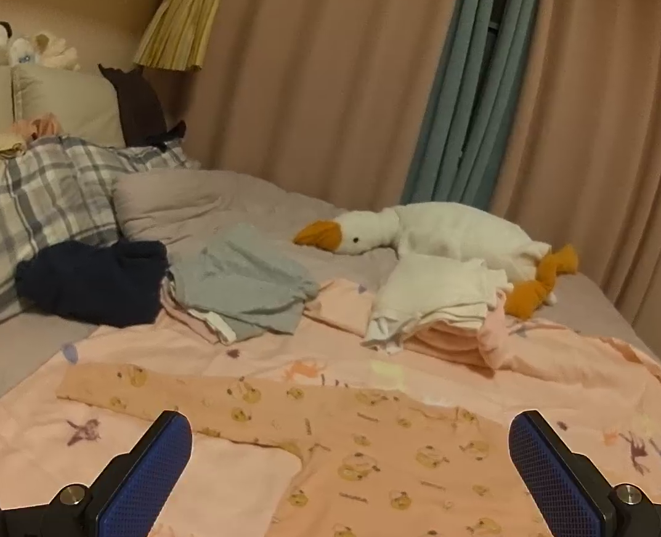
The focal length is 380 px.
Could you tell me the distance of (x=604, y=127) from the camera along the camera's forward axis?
123.4cm

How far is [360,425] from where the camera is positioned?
1.633ft

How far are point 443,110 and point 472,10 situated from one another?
0.480 metres

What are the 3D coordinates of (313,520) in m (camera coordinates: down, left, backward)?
(0.260, 0.021, -0.331)

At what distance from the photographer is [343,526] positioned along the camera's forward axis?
1.082 feet

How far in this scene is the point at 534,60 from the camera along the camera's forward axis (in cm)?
120.5

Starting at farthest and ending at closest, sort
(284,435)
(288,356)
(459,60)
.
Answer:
(459,60) > (288,356) > (284,435)

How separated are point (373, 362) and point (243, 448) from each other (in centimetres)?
29.2

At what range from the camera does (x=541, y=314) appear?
37.80 inches

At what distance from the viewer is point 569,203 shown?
4.491 feet

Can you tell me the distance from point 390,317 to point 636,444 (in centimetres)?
58.2

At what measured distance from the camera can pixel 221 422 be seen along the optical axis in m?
0.446

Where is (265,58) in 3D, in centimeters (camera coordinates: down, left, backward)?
(-89.4, 28.2, -142.4)

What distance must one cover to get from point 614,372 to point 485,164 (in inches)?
37.79

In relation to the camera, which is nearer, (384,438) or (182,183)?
(384,438)

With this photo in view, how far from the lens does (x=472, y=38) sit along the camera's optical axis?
1.255 m

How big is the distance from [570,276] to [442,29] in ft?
3.672

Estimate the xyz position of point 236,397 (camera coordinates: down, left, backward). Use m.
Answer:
(0.178, 0.133, -0.500)

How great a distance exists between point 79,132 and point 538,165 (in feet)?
5.425

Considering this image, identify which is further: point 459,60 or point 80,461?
point 459,60

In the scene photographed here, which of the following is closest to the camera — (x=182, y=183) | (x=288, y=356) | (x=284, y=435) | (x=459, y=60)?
(x=284, y=435)

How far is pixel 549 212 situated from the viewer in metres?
1.396

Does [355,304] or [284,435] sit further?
[355,304]
